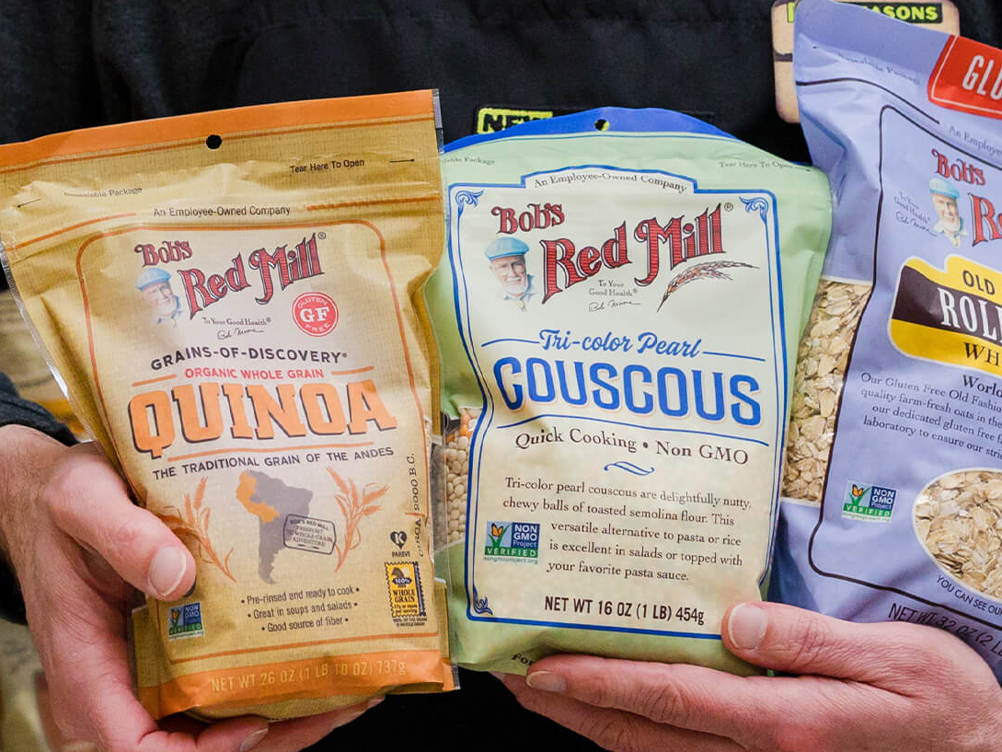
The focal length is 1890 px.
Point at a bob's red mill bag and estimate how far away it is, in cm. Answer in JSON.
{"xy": [257, 378], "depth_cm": 66.4}
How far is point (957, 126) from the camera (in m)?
0.718
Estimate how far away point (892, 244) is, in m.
0.688
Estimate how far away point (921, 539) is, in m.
0.676
